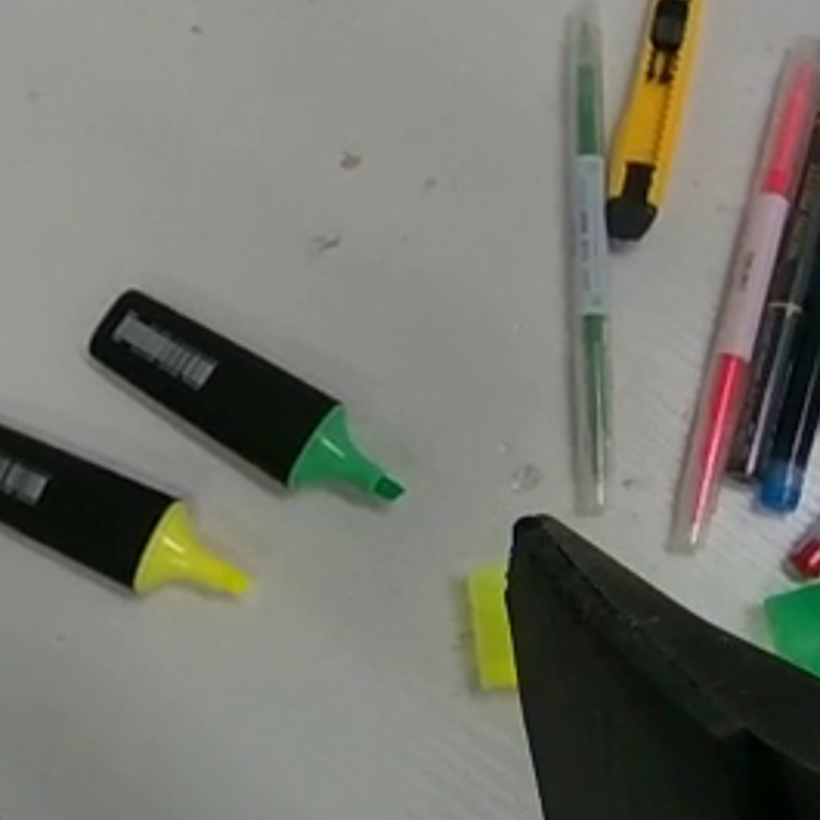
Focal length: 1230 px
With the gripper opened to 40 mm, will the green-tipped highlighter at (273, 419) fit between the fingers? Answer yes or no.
Yes
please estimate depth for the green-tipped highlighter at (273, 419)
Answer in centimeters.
Somewhere near 33.0 cm.
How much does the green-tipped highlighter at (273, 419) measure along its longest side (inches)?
It comes to about 3.9 in.
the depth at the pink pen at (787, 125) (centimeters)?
Approximately 34.1 cm.
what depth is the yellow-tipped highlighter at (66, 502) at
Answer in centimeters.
It's 33.4 cm away.
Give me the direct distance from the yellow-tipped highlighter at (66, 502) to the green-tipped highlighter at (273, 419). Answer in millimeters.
roughly 61 mm
